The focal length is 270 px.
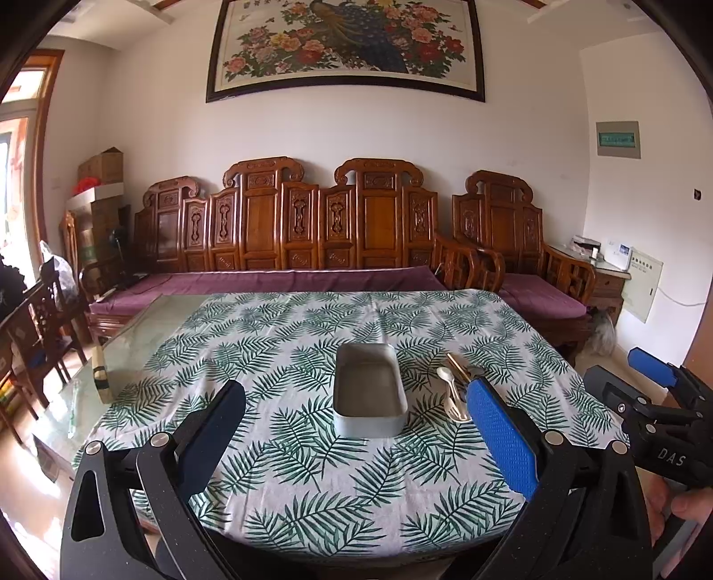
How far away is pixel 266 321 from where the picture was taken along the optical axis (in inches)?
30.04

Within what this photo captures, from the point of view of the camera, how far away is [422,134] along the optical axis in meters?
1.388

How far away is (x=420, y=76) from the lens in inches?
47.57

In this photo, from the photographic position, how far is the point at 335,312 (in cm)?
82.0

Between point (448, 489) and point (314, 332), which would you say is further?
point (314, 332)

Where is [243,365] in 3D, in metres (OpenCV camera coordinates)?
(-0.256, 0.140, 0.574)

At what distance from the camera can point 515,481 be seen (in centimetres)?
6.5

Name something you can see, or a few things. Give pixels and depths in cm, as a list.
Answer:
- grey rectangular box [368,391]: 51.4 cm
- leaf-print tablecloth [312,469]: 35.5 cm

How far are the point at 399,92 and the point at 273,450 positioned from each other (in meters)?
1.797

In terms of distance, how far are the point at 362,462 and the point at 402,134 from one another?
1.636m

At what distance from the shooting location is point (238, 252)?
5.028ft

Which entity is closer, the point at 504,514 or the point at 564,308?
the point at 504,514

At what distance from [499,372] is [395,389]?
25.6 centimetres

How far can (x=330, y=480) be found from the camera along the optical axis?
337mm

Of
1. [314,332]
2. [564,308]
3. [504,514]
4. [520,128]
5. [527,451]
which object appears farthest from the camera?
[520,128]

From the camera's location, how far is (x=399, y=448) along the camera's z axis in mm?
393

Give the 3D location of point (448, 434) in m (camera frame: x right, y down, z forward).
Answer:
(0.158, 0.223, 0.412)

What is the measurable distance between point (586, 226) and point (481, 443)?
2194 mm
